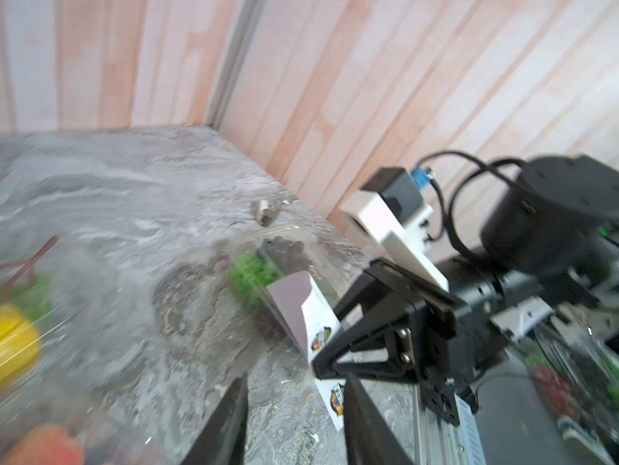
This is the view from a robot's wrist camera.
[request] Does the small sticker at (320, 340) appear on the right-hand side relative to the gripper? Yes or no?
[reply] Yes
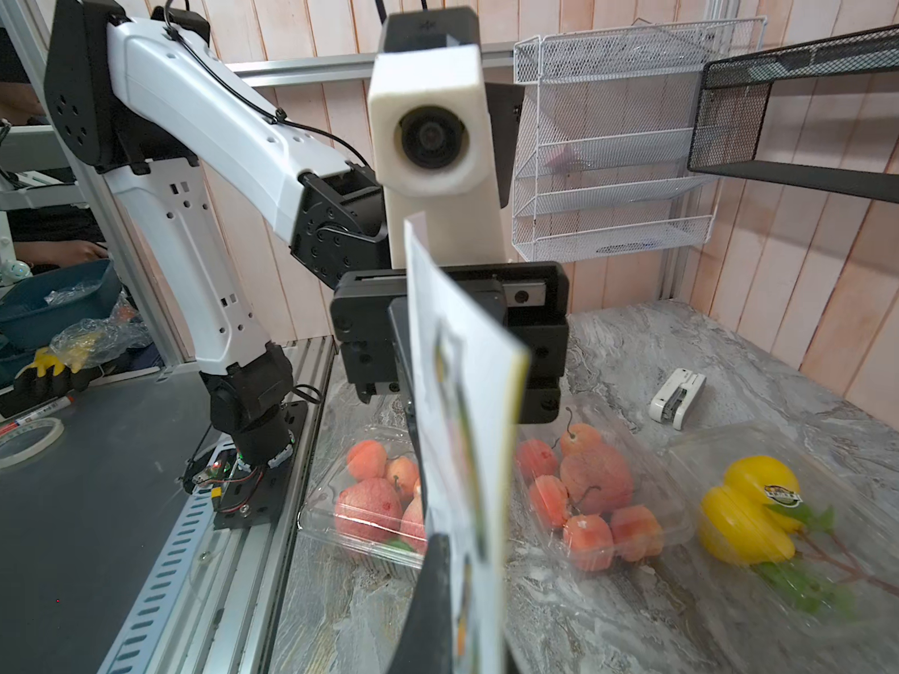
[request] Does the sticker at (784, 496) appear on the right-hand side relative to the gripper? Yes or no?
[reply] Yes
